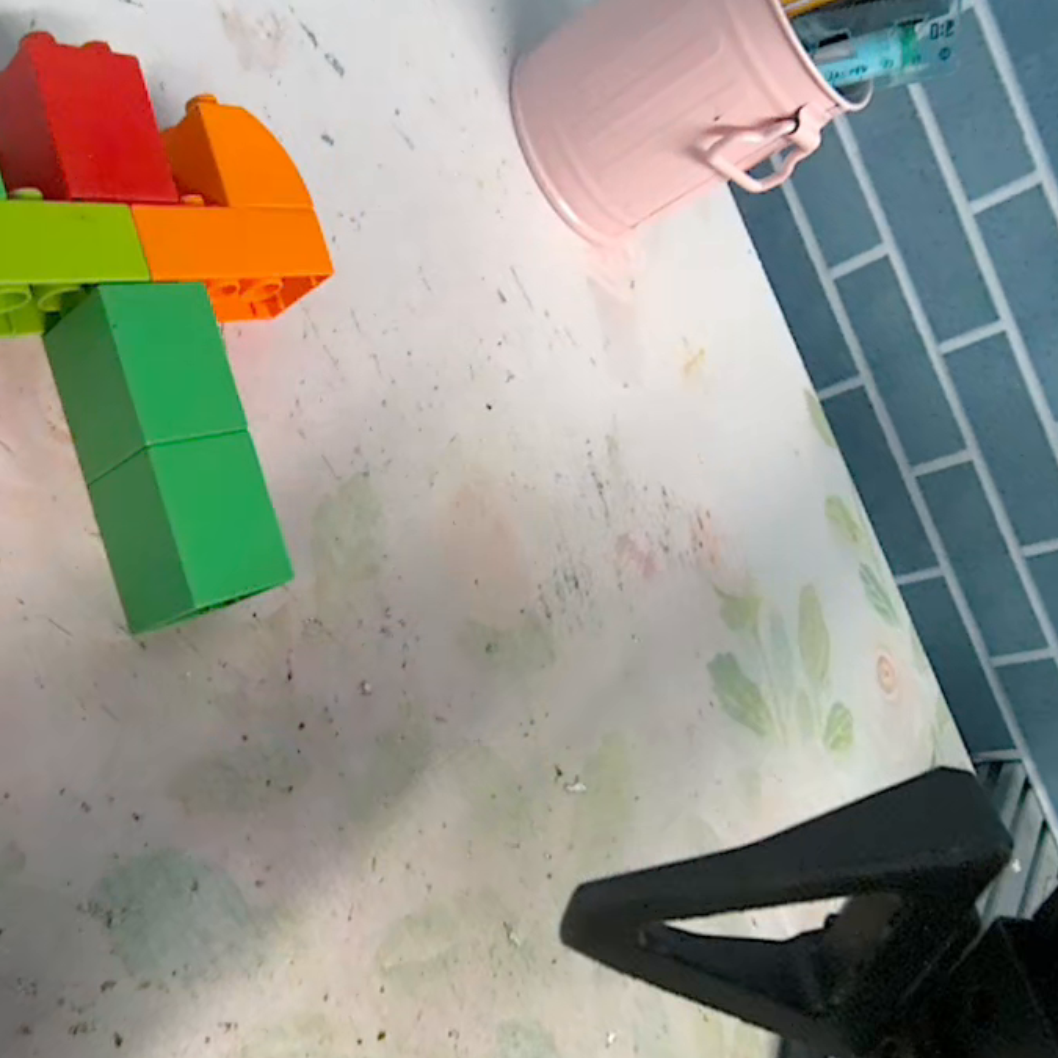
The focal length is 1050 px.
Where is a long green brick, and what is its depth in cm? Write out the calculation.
Pixel: (140, 350)
Opposite edges: (60, 394), (225, 345)
Size in pixels = √((225 − 60)² + (394 − 345)²) = 172 px
Physical size ≈ 4.3 cm
Depth = focal length × physical size / size in pixels = 1050 × 4.3 / 172 = 26.2 cm
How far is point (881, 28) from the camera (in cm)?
42.1
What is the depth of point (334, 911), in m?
0.30
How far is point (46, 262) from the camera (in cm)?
24.5
